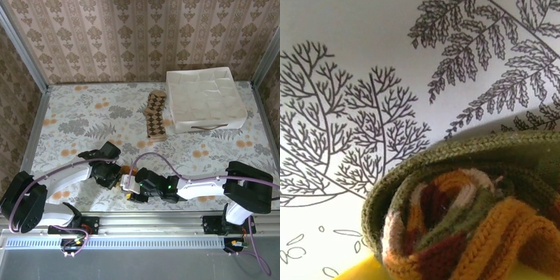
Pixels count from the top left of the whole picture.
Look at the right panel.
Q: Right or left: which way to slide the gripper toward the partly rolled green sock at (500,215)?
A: Going by the photo, right.
